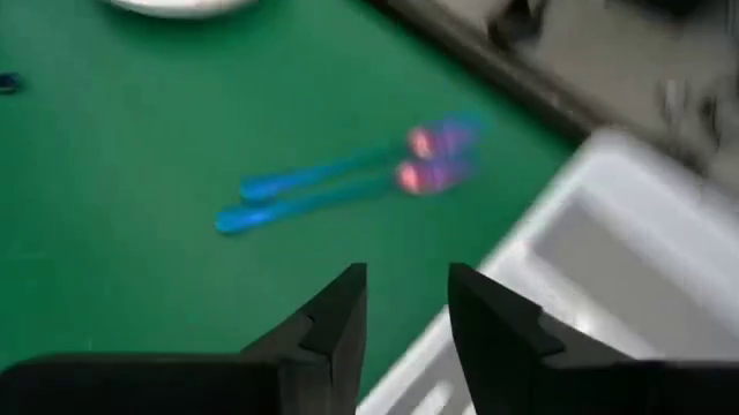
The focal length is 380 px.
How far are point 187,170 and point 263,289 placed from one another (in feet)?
0.353

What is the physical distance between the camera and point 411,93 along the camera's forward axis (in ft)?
1.058

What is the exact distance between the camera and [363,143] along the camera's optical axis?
0.295 meters

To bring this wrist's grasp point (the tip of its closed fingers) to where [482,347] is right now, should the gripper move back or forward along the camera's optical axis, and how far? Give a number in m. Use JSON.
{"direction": "back", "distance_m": 0.030}

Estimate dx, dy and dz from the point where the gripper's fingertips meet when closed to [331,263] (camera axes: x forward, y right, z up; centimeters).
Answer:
(14.2, -3.8, -1.8)

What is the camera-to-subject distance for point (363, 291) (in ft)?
0.282

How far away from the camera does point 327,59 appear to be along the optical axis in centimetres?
32.9

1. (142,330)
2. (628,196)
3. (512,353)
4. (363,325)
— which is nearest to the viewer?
(512,353)

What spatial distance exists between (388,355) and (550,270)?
12.8 cm

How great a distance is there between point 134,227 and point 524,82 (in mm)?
325

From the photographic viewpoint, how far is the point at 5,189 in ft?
0.819

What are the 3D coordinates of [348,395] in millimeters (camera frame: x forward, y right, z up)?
(75, -5, -38)

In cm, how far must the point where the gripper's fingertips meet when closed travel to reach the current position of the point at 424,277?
14.9

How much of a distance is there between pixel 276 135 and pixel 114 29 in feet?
0.590

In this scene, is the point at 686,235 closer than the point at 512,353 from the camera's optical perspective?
No

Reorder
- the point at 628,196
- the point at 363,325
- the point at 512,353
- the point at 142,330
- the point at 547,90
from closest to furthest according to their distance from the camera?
the point at 512,353 < the point at 363,325 < the point at 142,330 < the point at 628,196 < the point at 547,90

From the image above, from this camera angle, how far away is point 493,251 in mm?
266

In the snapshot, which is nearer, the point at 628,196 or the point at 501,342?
the point at 501,342

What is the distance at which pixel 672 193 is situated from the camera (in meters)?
0.246

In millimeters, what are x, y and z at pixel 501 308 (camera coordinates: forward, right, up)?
(74, 26, -20)

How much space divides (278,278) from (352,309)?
181 mm

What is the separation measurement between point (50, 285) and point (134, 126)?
0.124 meters

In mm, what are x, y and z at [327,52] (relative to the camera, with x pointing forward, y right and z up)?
(333, -41, 140)

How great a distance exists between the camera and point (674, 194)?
0.246m

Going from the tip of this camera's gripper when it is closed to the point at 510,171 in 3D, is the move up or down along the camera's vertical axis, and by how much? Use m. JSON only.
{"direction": "up", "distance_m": 0.049}

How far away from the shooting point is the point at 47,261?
9.18 inches

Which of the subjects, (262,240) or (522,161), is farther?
(522,161)
